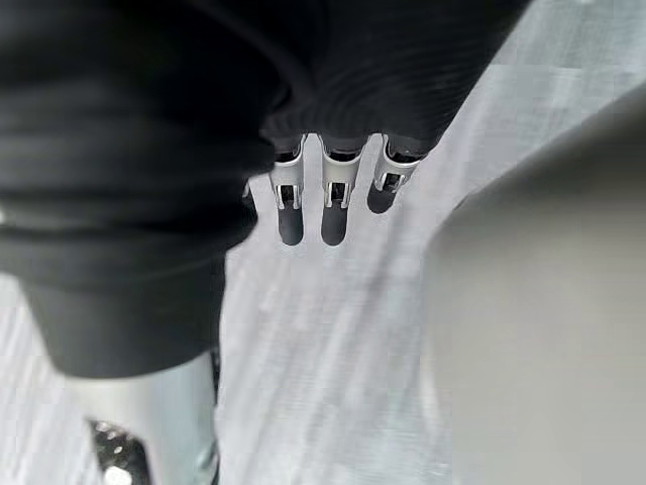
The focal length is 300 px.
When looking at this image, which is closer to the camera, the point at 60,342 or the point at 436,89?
the point at 60,342

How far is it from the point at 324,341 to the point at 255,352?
0.179 meters

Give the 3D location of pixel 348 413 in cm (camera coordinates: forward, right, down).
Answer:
(57.6, 6.5, 30.3)

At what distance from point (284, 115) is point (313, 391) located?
2.072ft

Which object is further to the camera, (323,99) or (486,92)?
(486,92)

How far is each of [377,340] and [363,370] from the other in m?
0.063

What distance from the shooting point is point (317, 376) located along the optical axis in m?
0.617

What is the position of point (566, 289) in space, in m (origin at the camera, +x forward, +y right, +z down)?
(0.191, 0.158, 0.023)

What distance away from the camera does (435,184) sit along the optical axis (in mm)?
553

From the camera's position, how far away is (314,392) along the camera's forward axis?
0.616 m

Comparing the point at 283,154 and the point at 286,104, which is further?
the point at 283,154

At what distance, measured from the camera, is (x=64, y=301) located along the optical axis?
4.2 cm

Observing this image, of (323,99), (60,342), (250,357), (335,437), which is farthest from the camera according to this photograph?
(250,357)

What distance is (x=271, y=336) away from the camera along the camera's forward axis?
2.242 feet

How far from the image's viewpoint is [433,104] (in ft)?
0.235

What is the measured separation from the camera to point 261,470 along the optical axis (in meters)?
0.649

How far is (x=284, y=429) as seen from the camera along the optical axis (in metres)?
0.637

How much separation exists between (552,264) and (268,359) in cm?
58.9

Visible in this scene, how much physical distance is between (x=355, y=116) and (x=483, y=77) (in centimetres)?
61.7

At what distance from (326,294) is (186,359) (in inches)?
23.05

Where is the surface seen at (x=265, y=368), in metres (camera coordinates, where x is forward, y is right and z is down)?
(0.679, -0.108, 0.255)

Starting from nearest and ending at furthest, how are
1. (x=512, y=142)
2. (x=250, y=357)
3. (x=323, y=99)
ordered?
(x=323, y=99)
(x=512, y=142)
(x=250, y=357)

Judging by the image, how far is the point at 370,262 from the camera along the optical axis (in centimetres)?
59.4
